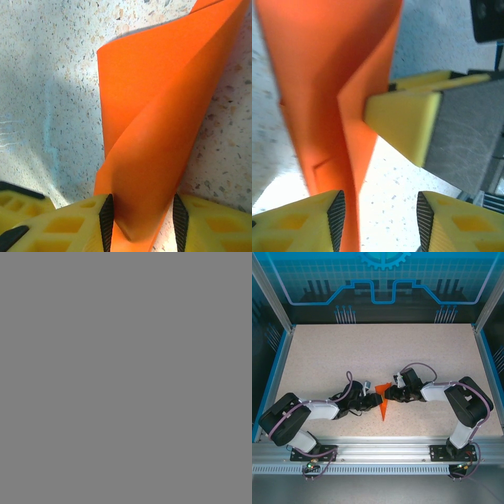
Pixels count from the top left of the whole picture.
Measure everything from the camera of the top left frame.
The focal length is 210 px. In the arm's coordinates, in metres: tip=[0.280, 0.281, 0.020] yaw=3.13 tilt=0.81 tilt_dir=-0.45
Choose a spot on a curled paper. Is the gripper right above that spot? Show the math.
Curled paper: at (155, 120)
Going straight down, the gripper lands at: (143, 204)
Error right in the picture ≈ 0.011 m
Error up in the picture ≈ 0.039 m
Picture right, in the arm's axes = (cos(yaw), sin(yaw)) = (cos(3.13), sin(3.13)) = (-1.000, 0.012)
Picture up, in the arm's axes = (-sin(yaw), cos(yaw)) = (-0.012, -1.000)
Move = error right × picture right + error up × picture up = 0.011 × (-1.000, 0.012) + 0.039 × (-0.012, -1.000) = (-0.011, -0.039) m
New position = tip + move = (0.280, 0.281) + (-0.011, -0.039) = (0.269, 0.242) m
Length of the move = √((-0.011)² + (-0.039)²) = 0.041 m
Lined up (within 0.02 m)? 0.041 ≥ 0.02, so no
